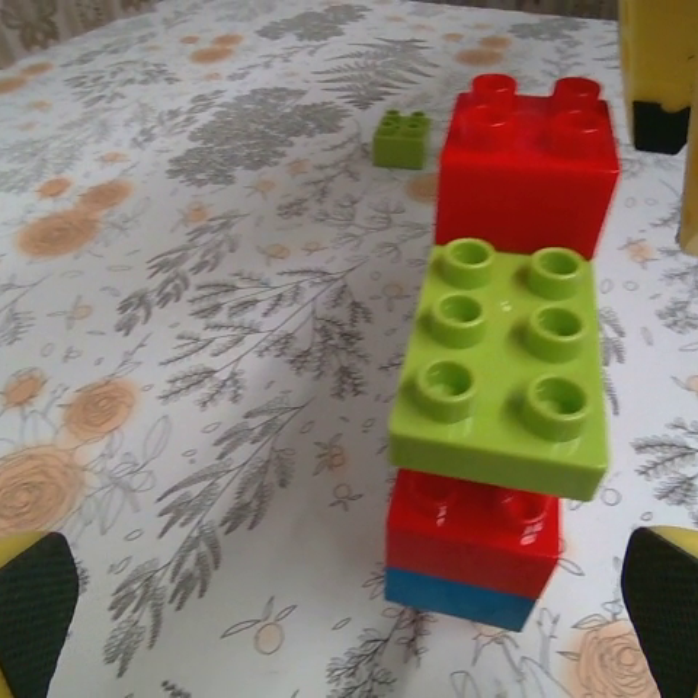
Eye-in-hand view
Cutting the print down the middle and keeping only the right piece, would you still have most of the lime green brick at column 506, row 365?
Yes.
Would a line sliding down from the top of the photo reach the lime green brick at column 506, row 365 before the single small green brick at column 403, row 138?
No.
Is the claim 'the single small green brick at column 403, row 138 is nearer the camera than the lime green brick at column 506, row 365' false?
Yes.
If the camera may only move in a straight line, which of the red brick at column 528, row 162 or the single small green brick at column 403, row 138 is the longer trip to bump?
The single small green brick.
